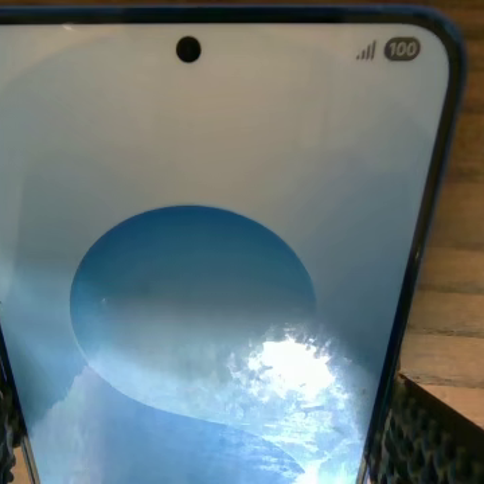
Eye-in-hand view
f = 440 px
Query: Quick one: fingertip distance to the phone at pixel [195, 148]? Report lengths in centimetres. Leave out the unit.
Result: 5.6
